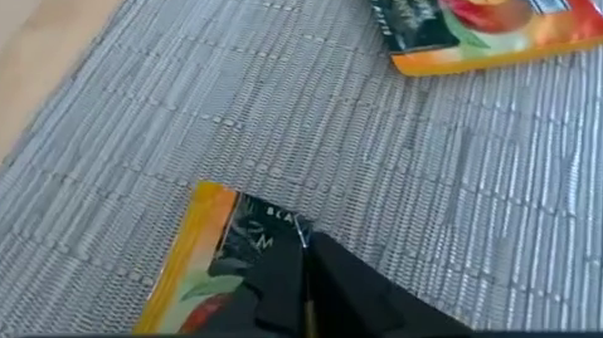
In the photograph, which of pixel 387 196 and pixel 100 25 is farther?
pixel 100 25

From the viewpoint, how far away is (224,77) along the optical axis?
0.16 meters

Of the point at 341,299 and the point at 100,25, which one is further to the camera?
the point at 100,25

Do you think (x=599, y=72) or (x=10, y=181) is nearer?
(x=10, y=181)

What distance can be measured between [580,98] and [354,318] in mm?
140

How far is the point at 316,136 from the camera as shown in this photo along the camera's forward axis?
0.15 meters

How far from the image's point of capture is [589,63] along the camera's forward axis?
0.540ft

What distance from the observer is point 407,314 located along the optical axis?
6.5 cm

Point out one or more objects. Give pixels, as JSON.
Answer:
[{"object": "orange sachet", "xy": [203, 270]}, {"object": "grey mat", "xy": [515, 190]}]

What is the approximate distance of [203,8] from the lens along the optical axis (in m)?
0.17

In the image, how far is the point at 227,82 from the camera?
160 mm

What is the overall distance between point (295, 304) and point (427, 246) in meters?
0.08

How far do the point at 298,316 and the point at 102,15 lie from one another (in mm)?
162

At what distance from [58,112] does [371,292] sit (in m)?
0.14

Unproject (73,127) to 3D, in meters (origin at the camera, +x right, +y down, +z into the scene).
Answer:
(-0.086, -0.016, 0.149)

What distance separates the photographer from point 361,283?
76 mm

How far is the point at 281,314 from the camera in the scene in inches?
2.49

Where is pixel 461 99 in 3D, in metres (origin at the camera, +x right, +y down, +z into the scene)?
(0.059, -0.025, 0.157)
